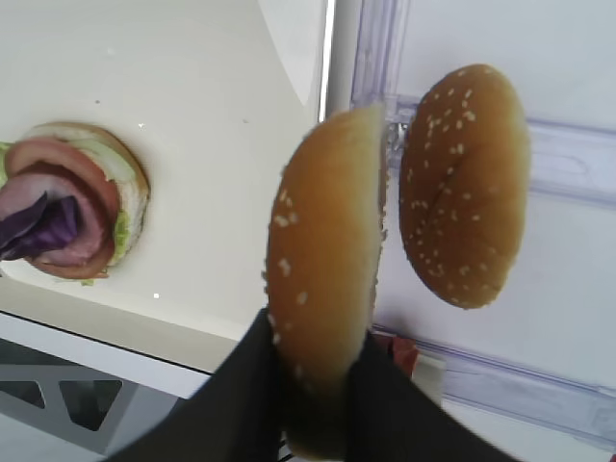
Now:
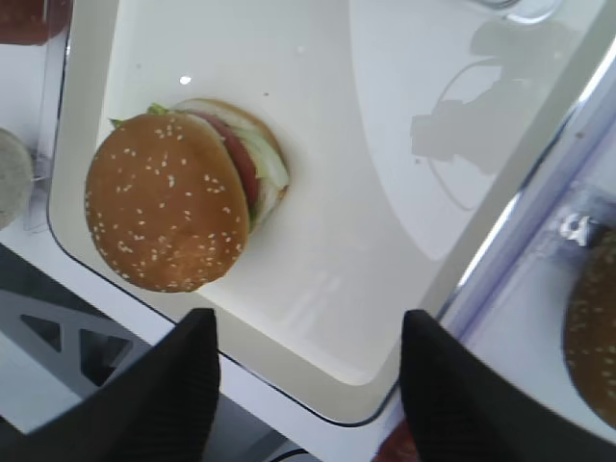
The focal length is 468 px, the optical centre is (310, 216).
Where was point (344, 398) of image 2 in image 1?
hidden
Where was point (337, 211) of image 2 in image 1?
[199, 191]
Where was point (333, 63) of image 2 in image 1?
[140, 53]
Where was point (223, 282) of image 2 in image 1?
[134, 291]
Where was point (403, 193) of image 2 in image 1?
[246, 155]
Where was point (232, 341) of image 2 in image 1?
[156, 344]
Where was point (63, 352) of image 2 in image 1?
[46, 407]
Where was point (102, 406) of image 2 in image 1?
on the gripper
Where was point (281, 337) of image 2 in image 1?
[202, 327]
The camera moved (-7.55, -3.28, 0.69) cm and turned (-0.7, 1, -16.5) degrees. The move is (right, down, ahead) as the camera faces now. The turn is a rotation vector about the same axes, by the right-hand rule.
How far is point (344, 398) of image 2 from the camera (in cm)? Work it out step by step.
Match in image 1: hidden, so can't triangulate
Depth ≈ 29.0 cm
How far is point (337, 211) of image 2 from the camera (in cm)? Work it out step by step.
Match in image 1: (199, 191)
Lens distortion: small
Without the rotation = (199, 191) rotated by (0.7, -1, 16.5) degrees = (203, 153)
Shift in x = 203 − 337 = -134 px
Pixels from centre = 203 − 310 = -107 px
Depth = (focal length × move right − pixels from centre × move ahead) / shift = (468 × (-7.55) − (-107) × 0.69) / (-134) = (-3533.4 − (-73.83)) / (-134) = -3459.57 / (-134) = 25.8 cm
